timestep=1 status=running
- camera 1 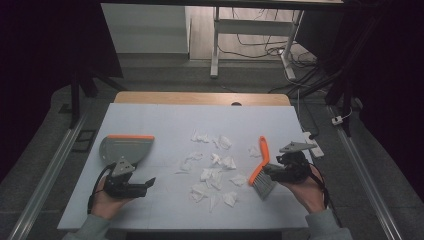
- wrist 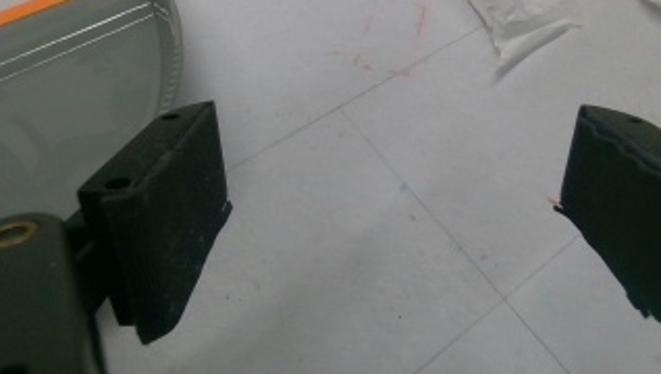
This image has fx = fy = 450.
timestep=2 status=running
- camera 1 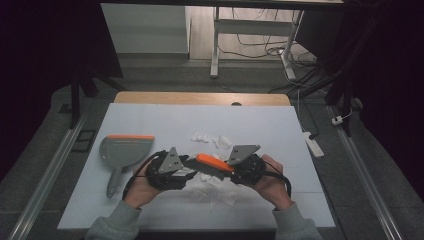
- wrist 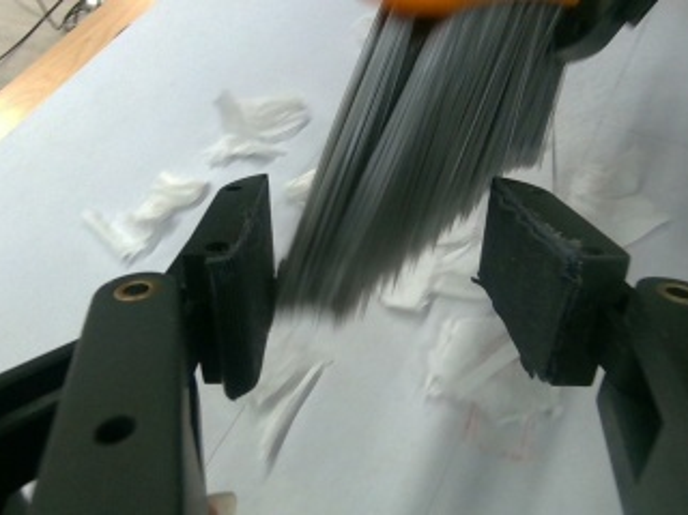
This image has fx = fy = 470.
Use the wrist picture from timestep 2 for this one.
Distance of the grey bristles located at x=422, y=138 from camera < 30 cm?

Yes.

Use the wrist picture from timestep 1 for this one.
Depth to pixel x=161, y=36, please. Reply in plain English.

I'd say 19.7 cm.

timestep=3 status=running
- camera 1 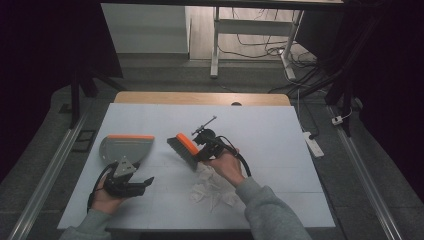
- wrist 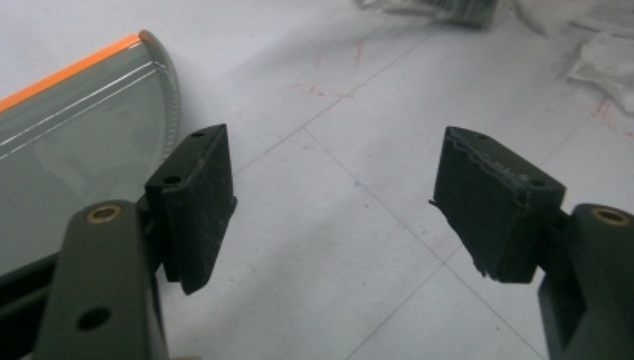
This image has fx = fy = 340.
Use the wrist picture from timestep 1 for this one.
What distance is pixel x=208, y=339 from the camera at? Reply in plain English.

Around 14.1 cm.

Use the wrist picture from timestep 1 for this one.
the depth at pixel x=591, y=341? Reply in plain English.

It's 13.2 cm away.

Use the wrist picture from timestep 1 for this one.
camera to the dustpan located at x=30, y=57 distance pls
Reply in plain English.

Its depth is about 19.6 cm.

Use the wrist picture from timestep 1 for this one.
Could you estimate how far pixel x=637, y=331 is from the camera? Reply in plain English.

13.3 cm, roughly.

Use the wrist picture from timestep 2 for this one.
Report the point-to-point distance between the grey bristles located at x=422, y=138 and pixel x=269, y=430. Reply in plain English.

Roughly 15.0 cm in a straight line.

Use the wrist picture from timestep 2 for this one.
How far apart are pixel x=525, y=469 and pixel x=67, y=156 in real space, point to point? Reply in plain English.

About 34.9 cm apart.

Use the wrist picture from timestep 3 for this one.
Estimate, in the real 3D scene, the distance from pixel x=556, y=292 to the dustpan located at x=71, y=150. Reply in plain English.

About 20.9 cm apart.

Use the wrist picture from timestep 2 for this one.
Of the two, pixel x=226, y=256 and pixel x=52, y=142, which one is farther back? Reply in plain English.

Pixel x=52, y=142 is the farther one.

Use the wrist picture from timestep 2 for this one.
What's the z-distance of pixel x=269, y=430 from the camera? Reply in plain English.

That's 21.1 cm.

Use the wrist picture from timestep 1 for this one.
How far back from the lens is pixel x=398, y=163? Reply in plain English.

It's roughly 16.5 cm from the lens.

